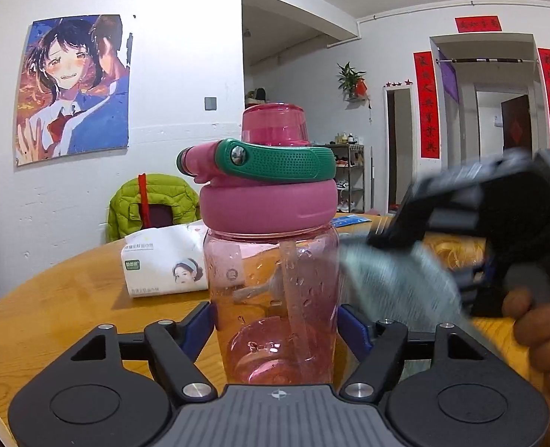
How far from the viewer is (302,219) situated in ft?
0.351

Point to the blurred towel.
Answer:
(392, 279)

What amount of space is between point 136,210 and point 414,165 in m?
2.492

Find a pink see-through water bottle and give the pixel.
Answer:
[277,290]

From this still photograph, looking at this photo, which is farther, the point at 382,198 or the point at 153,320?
the point at 382,198

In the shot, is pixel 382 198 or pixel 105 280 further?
pixel 382 198

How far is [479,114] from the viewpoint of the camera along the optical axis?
2974 mm

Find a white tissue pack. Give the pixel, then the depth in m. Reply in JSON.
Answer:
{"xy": [165, 264], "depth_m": 0.328}

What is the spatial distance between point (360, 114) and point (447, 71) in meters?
1.246

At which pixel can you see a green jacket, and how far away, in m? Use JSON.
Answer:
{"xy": [165, 188], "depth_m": 1.408}

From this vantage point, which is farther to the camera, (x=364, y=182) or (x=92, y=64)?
(x=364, y=182)

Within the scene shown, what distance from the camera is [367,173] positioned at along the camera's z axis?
9.603 ft

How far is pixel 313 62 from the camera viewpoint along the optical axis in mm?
3146

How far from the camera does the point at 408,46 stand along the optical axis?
222.0 centimetres

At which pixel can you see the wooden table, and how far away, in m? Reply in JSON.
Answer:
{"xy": [72, 298], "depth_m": 0.328}

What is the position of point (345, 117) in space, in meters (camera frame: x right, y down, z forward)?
(0.810, -1.252, 3.016)

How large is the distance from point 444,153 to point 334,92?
1475 mm

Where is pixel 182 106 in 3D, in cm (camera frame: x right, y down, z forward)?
(-57.8, -74.1, 156.4)

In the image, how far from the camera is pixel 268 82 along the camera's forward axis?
380.3 centimetres

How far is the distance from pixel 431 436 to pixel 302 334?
7.9 cm

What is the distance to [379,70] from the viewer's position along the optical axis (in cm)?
255.0

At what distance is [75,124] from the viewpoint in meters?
1.150
